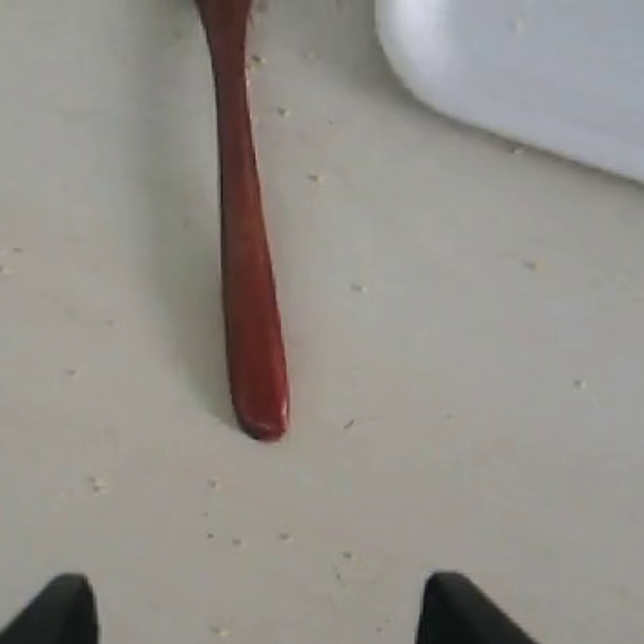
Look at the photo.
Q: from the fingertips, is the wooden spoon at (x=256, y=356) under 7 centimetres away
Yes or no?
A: no
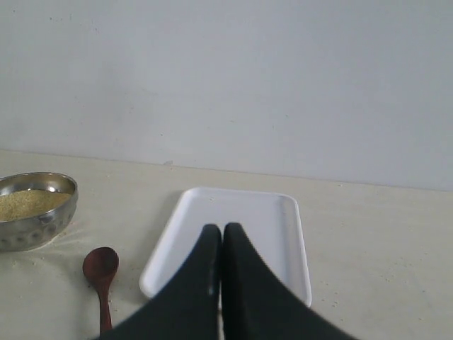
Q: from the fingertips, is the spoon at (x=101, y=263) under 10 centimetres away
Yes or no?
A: no
